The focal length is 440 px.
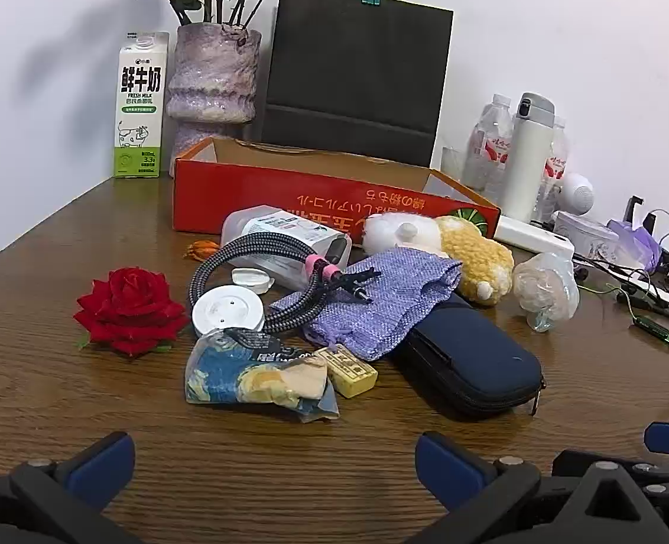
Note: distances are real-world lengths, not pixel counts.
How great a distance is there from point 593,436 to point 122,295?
290 mm

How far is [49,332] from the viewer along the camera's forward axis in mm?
222

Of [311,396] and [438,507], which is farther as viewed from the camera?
[311,396]

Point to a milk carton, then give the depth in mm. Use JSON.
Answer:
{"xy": [142, 109], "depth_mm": 587}

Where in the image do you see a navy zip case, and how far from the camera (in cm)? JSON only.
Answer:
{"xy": [470, 363], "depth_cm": 22.2}

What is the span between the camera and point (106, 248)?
1.156 feet

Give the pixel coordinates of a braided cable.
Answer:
(239, 262)

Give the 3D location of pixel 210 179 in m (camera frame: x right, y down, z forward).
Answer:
(-0.113, -0.088, 0.394)

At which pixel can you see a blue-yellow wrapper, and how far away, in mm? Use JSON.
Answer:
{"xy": [251, 381], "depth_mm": 190}

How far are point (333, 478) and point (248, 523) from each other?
44 mm

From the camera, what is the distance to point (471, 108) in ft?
2.452

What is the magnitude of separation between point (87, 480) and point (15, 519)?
2.6 cm

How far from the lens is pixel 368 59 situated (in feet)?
1.971

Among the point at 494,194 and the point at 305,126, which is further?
the point at 494,194

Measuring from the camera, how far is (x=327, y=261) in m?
0.300

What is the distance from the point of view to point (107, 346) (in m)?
0.223

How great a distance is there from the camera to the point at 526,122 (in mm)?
621

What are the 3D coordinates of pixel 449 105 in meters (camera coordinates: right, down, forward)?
(0.212, -0.302, 0.743)

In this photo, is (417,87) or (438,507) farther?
(417,87)

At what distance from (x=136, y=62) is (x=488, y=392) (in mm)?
627

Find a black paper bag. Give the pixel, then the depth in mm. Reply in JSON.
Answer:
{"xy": [357, 67], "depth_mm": 603}

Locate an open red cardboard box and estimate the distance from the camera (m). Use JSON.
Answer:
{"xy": [281, 191], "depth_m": 0.407}

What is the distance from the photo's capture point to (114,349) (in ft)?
0.728
